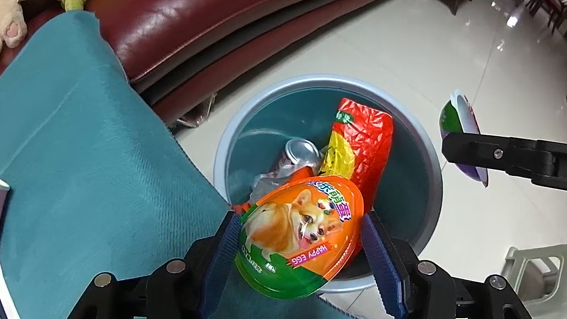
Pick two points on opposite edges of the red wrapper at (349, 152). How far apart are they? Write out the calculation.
Physical size ≈ 7.1 cm
Edges: (327, 145), (386, 164)
Size in the image = √((386 − 327)² + (164 − 145)²) = 62 px
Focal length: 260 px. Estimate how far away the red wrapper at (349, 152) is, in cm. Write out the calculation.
Distance = focal length × physical size ÷ size in the image = 260 × 7.1 ÷ 62 = 29.8 cm
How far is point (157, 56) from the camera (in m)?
0.389
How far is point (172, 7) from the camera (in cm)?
38.2
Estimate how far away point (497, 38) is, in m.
1.324
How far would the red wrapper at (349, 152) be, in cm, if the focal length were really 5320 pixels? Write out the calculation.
Distance = focal length × physical size ÷ size in the image = 5320 × 7.1 ÷ 62 = 609.2 cm
